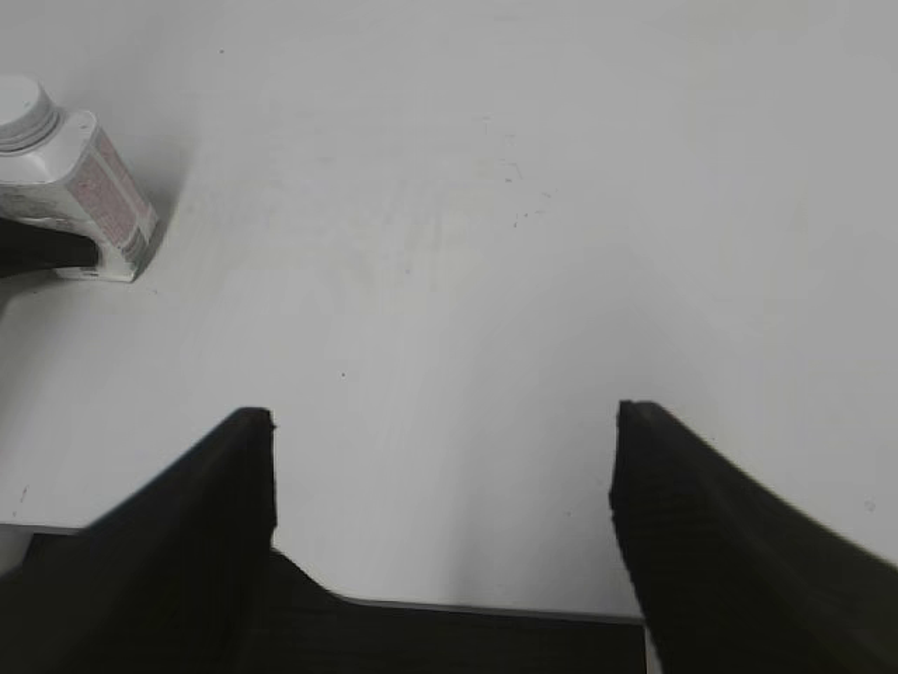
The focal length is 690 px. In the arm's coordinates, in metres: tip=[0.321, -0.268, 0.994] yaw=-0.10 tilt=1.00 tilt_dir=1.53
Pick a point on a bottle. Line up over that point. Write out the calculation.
Bottle: at (66, 181)
Where the gripper would land: (481, 640)
Gap right in the picture ≈ -0.213 m
Gap up in the picture ≈ 0.221 m
Picture right, in the arm's axes = (cos(yaw), sin(yaw)) = (cos(-0.10), sin(-0.10)) = (0.995, -0.100)
Picture up, in the arm's axes = (-sin(yaw), cos(yaw)) = (0.100, 0.995)
Move = gap right × picture right + gap up × picture up = -0.213 × (0.995, -0.100) + 0.221 × (0.100, 0.995) = (-0.190, 0.241) m
New position = tip + move = (0.321, -0.268) + (-0.190, 0.241) = (0.131, -0.027) m
Distance to move = √((-0.190)² + 0.241²) = 0.307 m
Already lined up (within 0.02 m)? 0.307 ≥ 0.02, so no
